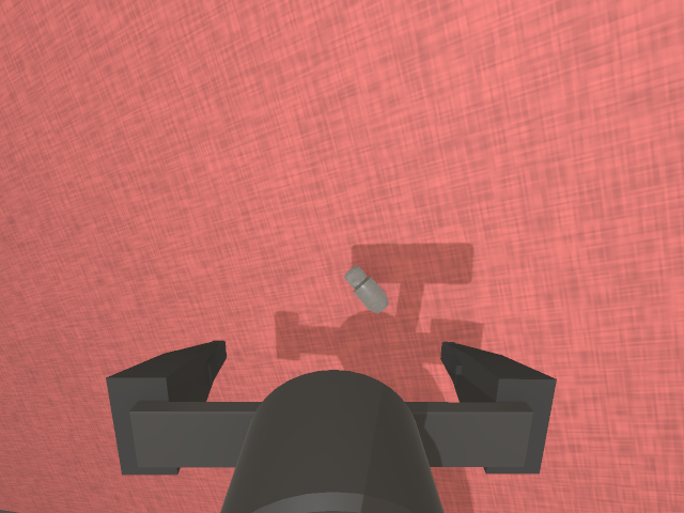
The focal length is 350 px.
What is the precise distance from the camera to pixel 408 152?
0.239 m

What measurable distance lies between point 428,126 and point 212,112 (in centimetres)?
16.7

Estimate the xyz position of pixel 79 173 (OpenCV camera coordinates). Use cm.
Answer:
(-25.1, -7.9, 33.9)

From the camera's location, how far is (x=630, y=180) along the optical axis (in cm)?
20.4

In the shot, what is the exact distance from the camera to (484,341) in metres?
0.258

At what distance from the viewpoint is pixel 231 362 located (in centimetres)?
34.4

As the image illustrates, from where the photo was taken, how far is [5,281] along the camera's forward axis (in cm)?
42.4

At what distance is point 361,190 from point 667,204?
0.181 meters

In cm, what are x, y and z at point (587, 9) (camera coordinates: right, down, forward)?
(13.2, -13.3, 19.0)

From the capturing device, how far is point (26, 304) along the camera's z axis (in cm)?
42.4

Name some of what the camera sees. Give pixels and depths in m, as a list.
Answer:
- plug (367,290): 0.258 m

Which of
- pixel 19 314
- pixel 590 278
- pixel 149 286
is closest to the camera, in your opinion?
pixel 590 278

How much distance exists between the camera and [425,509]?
7.3 centimetres

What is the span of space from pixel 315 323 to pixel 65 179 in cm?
28.5

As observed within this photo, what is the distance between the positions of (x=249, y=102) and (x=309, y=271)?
13.7 centimetres

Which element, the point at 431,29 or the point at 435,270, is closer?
the point at 431,29

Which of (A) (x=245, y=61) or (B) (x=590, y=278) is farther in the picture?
(A) (x=245, y=61)

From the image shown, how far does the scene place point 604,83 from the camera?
0.644 ft
